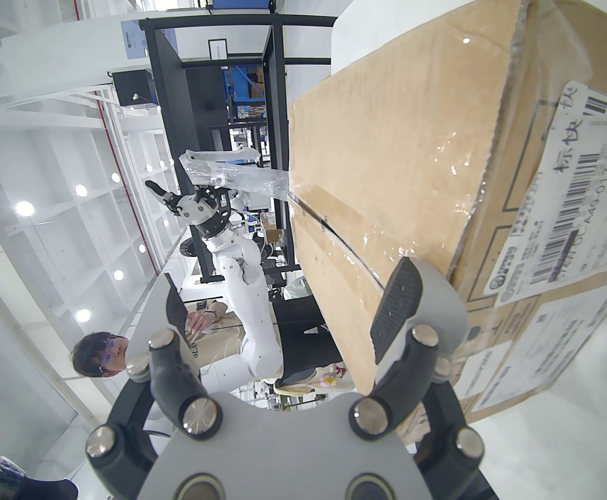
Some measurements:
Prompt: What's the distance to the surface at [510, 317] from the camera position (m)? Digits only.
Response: 0.111

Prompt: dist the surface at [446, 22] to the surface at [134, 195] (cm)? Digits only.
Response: 631.3

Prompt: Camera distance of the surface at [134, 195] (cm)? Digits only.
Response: 503.1

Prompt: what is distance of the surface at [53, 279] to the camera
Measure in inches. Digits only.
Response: 116.6

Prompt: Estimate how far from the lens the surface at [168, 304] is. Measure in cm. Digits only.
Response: 9.4

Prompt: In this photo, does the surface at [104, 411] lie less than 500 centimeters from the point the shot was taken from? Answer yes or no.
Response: yes

